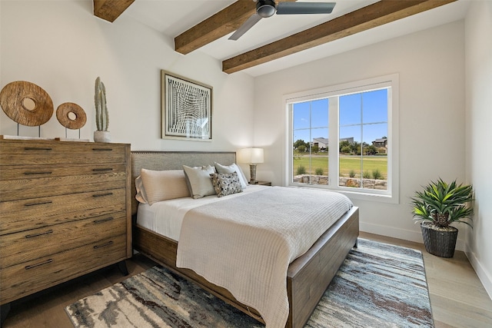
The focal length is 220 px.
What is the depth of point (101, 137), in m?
2.078
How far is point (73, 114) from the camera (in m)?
2.047
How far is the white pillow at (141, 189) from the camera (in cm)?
242.5
